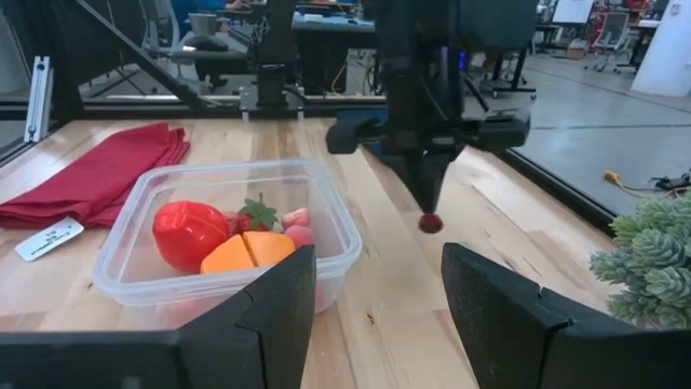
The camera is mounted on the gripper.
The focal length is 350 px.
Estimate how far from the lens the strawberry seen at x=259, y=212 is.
Looks like 32.7 cm.
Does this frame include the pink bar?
no
